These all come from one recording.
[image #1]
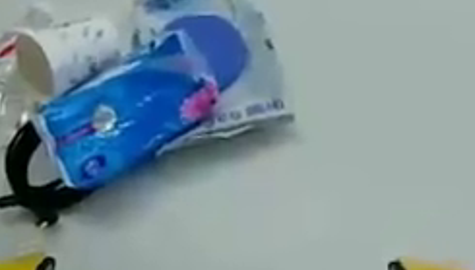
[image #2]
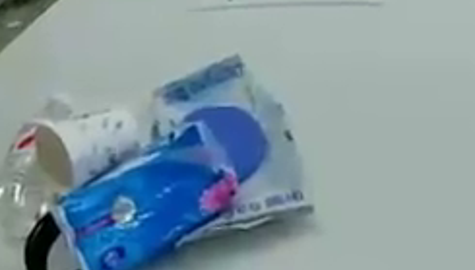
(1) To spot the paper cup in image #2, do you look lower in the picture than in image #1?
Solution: yes
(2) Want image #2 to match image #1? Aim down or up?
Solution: down
